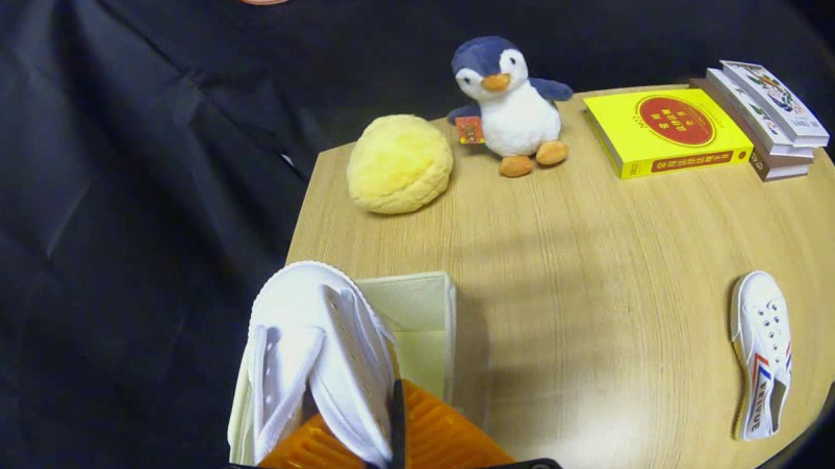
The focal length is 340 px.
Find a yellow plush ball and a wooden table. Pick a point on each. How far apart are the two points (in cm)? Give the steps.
Yellow plush ball: pixel (399, 163), depth ≈ 44.6 cm
Wooden table: pixel (602, 293), depth ≈ 33.1 cm
Offset across the image ≈ 29.8 cm
Depth offset = 44.6 - 33.1 = 11.5 cm
Distance = sqrt(offset across the image^2 + depth offset^2) = sqrt(29.8^2 + 11.5^2) = 31.9 cm
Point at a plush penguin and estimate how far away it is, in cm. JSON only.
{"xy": [508, 107], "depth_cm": 40.6}
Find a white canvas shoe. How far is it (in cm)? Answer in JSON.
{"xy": [315, 356], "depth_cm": 12.1}
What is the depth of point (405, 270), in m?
0.467
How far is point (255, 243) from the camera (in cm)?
98.2
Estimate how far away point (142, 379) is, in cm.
61.3
